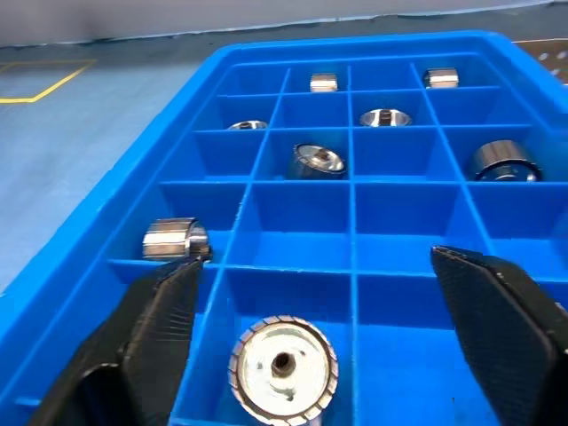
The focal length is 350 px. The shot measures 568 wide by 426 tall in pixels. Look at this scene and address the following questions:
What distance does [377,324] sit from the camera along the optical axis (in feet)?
0.485

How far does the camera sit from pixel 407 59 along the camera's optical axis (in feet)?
0.875

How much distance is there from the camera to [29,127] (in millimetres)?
347

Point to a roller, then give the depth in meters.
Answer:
(285, 369), 0.117 meters

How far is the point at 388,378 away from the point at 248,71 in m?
0.251

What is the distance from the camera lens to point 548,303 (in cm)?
6.6

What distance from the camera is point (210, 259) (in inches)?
7.10

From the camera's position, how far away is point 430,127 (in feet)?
0.656

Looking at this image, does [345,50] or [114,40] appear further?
[114,40]

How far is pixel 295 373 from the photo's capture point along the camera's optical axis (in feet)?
0.383

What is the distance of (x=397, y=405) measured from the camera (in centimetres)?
12.5

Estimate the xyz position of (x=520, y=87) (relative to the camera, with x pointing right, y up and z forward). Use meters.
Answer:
(0.142, 0.077, 0.208)

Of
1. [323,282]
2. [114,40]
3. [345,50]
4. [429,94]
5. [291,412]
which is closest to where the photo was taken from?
[291,412]

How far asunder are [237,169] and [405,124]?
11.7 cm

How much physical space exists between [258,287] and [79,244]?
0.070 meters

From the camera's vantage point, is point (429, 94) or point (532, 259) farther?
point (429, 94)

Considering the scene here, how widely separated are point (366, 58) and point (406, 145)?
105mm

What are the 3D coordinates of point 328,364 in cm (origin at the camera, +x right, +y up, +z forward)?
(1.5, -5.0, 11.7)
